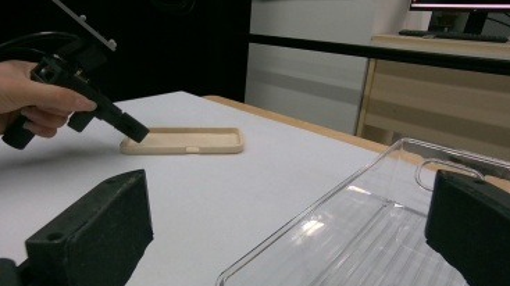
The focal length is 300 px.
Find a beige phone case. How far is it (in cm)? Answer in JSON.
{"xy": [168, 140], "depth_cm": 45.0}
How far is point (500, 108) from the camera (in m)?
1.153
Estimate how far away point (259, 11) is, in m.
1.679
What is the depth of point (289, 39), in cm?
131.2
